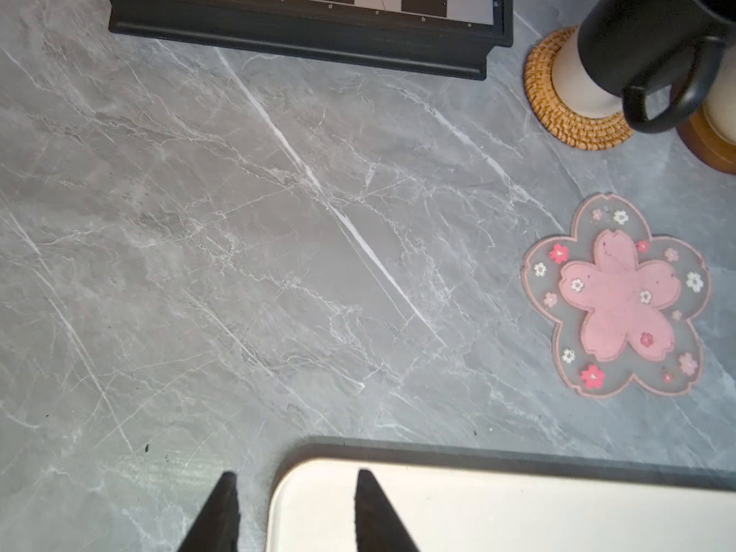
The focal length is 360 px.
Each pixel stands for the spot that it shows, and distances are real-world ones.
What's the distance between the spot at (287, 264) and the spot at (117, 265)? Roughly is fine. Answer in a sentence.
The distance separating the spot at (287, 264) and the spot at (117, 265) is roughly 13 cm.
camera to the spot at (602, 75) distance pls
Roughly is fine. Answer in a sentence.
Seen from the camera, the spot at (602, 75) lies at a depth of 31 cm.
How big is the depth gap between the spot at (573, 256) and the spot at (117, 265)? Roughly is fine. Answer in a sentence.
From the camera, the spot at (573, 256) is more distant than the spot at (117, 265) by 9 cm.
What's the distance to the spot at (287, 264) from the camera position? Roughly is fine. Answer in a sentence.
Seen from the camera, the spot at (287, 264) lies at a depth of 27 cm.
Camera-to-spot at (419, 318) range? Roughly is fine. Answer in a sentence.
The spot at (419, 318) sits 29 cm from the camera.
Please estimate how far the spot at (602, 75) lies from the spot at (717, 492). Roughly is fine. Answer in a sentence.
The segment joining the spot at (602, 75) and the spot at (717, 492) has a length of 29 cm.
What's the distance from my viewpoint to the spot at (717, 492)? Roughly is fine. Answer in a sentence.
From the viewpoint of this photo, the spot at (717, 492) is 31 cm away.
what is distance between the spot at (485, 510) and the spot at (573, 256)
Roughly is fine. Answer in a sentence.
As the crow flies, the spot at (485, 510) to the spot at (573, 256) is 20 cm.
